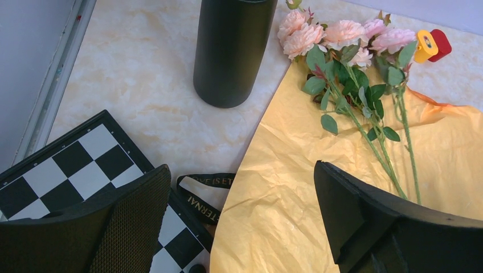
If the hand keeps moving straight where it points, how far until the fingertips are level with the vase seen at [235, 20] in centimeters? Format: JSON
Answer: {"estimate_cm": 15.9}
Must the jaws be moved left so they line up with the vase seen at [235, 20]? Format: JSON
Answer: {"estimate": true}
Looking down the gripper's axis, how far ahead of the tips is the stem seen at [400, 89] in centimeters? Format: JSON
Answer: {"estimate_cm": 27.3}
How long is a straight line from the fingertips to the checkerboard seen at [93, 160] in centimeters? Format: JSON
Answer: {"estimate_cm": 25.5}
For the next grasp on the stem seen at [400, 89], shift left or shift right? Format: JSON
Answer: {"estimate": "right"}
